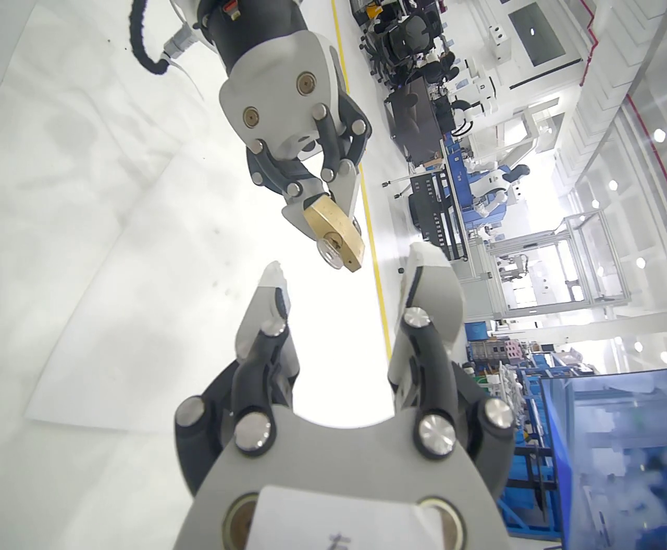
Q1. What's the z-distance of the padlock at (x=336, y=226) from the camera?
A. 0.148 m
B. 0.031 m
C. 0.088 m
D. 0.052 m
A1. A

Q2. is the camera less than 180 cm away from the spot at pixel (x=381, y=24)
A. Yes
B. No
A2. B

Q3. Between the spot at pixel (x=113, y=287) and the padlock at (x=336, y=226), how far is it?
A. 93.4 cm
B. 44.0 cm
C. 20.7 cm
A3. C

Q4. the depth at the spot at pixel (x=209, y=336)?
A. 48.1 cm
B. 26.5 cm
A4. B

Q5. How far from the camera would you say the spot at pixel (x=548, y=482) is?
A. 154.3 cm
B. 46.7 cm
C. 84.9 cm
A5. A

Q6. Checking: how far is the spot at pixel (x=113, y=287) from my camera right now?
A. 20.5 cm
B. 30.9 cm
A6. A

